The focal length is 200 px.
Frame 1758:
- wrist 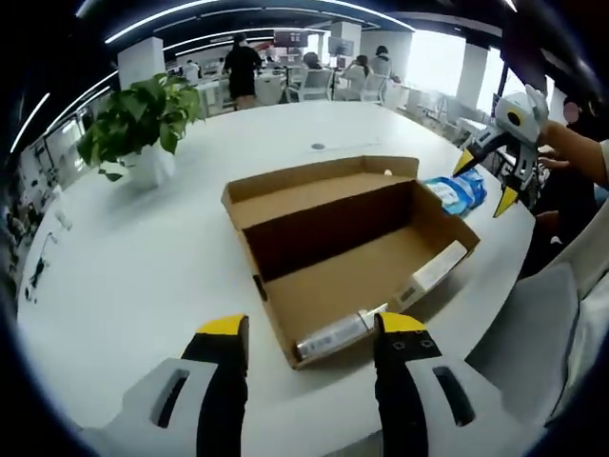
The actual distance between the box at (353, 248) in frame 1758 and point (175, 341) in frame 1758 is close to 11.8 inches.
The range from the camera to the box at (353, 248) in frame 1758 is 12.2 inches.
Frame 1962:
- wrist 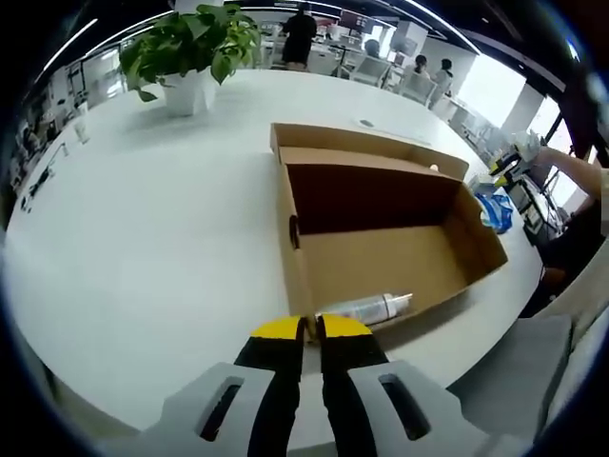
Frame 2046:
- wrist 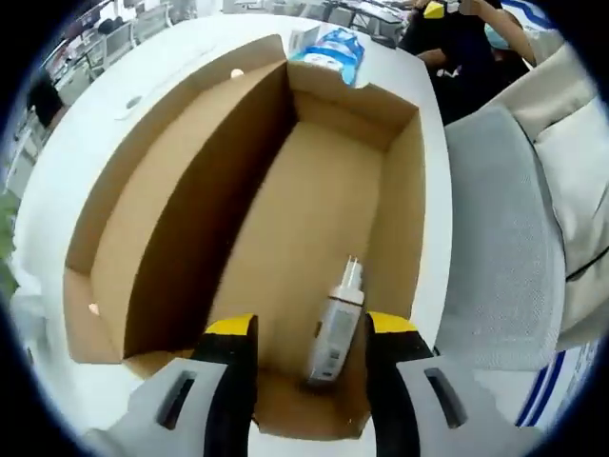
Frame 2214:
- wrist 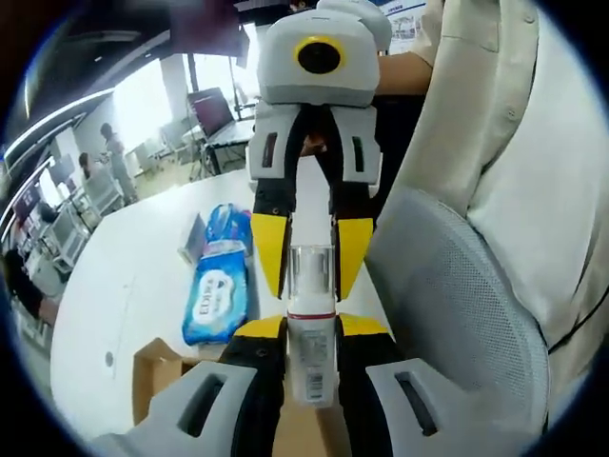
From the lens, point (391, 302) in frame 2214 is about 13.0 inches away.
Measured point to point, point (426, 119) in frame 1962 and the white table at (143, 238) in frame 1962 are 43.0 inches apart.
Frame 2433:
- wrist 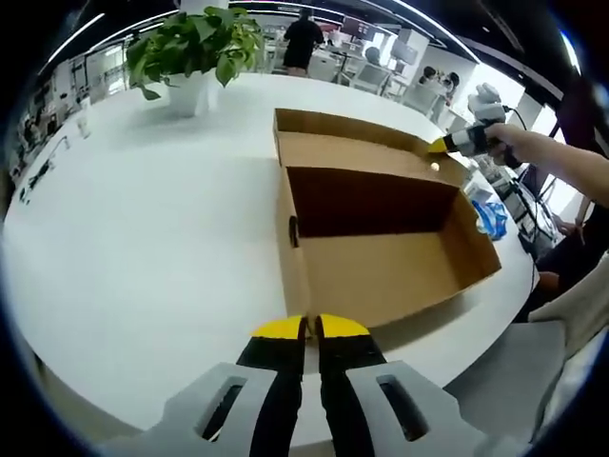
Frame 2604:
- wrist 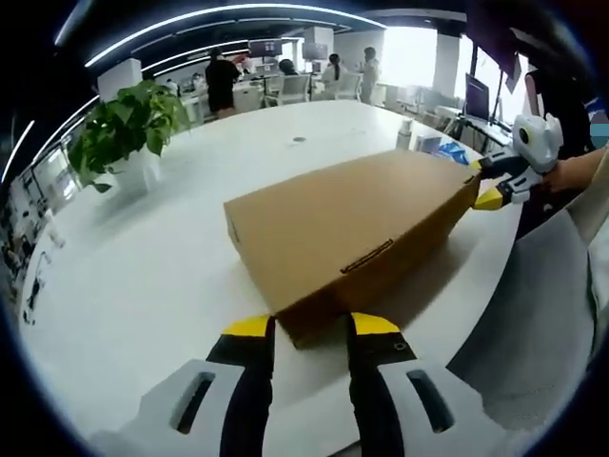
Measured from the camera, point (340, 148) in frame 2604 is 20.5 inches away.
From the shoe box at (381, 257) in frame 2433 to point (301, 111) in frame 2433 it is 9.7 inches.
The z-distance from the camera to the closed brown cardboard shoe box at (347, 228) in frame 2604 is 5.1 inches.
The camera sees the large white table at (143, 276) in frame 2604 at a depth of 9.1 inches.
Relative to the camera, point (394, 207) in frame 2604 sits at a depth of 5.7 inches.
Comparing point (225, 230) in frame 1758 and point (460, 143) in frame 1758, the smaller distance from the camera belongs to point (225, 230) in frame 1758.
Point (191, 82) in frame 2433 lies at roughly 12.1 inches from the camera.
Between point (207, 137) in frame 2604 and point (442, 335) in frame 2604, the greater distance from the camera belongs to point (207, 137) in frame 2604.
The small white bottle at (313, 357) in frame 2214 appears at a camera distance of 4.0 inches.
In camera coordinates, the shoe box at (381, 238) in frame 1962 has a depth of 10.5 inches.
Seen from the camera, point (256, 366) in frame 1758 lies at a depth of 7.4 inches.
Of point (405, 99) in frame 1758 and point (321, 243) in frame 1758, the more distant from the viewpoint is point (405, 99) in frame 1758.
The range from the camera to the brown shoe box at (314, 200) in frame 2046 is 8.2 inches.
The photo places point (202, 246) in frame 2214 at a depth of 16.1 inches.
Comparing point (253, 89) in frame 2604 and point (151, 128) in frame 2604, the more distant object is point (253, 89) in frame 2604.
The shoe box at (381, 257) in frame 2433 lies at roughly 9.5 inches from the camera.
